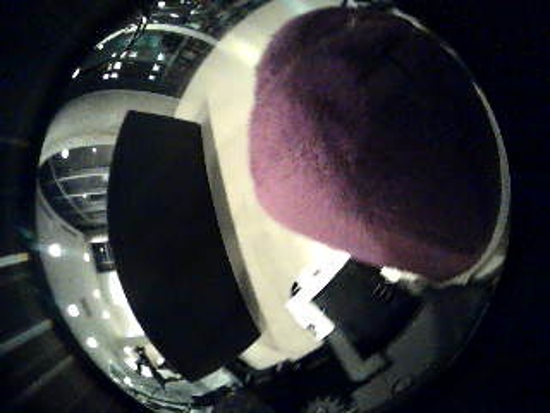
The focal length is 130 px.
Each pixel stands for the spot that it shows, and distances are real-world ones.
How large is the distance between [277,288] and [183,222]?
0.430 feet

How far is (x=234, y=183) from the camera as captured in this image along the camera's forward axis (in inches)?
5.85

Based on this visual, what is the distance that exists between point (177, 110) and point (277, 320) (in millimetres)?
662

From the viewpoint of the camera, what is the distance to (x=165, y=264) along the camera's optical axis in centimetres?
10.3

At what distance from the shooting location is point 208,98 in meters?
0.189

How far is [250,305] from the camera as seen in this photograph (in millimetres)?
155

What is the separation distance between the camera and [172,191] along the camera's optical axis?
13.5 centimetres

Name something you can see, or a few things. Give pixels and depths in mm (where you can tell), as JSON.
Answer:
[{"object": "pale table", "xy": [226, 128], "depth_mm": 155}, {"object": "dark panel", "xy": [162, 248], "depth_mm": 106}, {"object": "fuzzy purple toy", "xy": [368, 145]}]

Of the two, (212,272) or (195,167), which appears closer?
(212,272)

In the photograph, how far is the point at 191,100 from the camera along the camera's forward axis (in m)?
0.254

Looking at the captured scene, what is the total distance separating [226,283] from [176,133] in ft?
0.763

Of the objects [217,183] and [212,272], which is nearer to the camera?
[212,272]

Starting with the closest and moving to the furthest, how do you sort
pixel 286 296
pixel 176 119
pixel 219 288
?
pixel 286 296 → pixel 219 288 → pixel 176 119

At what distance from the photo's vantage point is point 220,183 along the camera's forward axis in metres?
0.167

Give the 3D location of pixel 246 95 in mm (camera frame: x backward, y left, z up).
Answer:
(-129, 33, 134)

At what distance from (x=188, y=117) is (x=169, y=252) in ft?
1.094

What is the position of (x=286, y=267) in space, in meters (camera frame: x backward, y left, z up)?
(-0.114, -0.012, -0.059)

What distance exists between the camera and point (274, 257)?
0.399 feet
